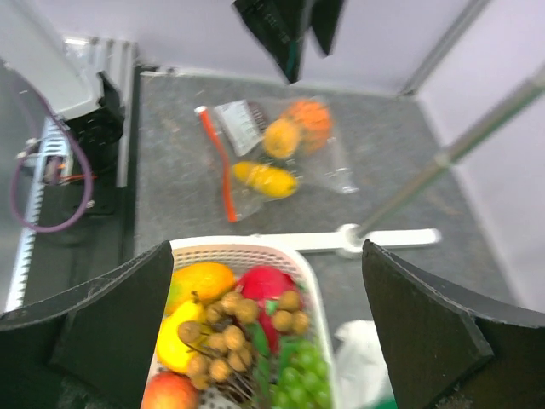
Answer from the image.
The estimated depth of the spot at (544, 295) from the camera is 61.8 cm.
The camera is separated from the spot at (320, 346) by 41.3 cm.
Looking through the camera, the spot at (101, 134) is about 44.6 cm away.
